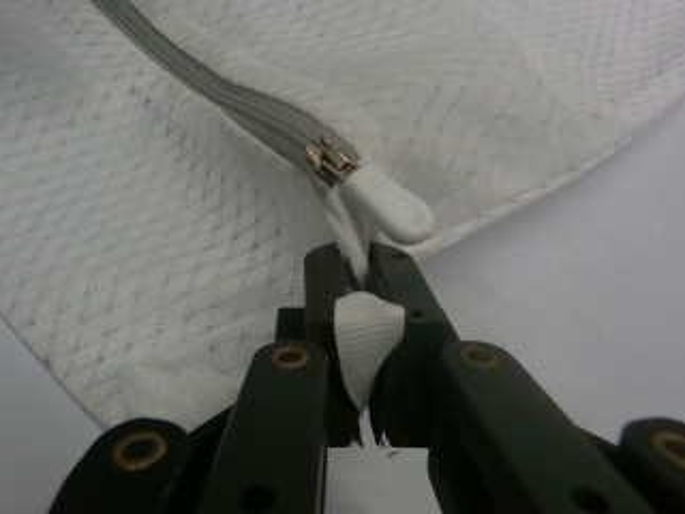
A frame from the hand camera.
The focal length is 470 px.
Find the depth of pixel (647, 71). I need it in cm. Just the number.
19.3
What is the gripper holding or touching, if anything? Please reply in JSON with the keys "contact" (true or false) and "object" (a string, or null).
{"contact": true, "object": "white cord with a ribbed white end, attached to a zipper"}
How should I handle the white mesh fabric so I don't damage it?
Handle it gently and keep sharp edges away from it, since mesh can snag or tear.
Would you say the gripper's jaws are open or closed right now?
The jaws are nearly closed, with just a narrow gap between them.
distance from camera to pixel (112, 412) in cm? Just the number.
9.2
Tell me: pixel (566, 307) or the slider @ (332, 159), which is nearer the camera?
slider @ (332, 159)
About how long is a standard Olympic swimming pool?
An Olympic swimming pool is 50 metres long.
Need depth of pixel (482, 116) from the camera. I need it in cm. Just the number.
16.5
